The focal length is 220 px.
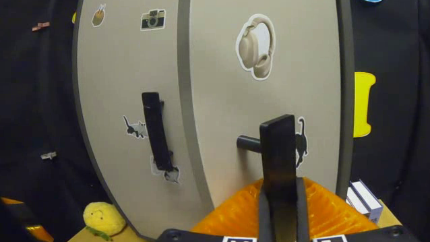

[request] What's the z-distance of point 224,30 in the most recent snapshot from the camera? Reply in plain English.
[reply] I'd say 4.9 inches.
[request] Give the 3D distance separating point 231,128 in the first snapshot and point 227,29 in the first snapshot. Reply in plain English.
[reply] Roughly 2.8 inches in a straight line.
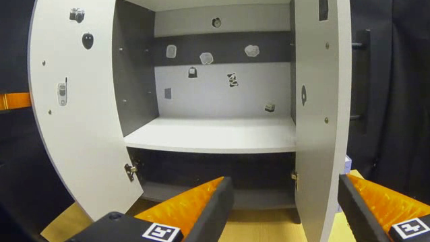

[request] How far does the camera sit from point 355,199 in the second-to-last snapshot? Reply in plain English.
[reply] That's 17.0 inches.
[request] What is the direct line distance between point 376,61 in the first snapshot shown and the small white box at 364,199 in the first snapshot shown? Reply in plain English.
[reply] roughly 20.7 inches
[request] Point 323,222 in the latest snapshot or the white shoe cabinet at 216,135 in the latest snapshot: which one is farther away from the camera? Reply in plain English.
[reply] That would be the white shoe cabinet at 216,135 in the latest snapshot.
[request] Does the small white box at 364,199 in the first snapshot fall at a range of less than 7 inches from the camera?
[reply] no
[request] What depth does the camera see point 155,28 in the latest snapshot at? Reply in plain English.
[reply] Somewhere near 25.5 inches.
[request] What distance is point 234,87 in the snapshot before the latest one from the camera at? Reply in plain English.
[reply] Looks like 5.4 inches.
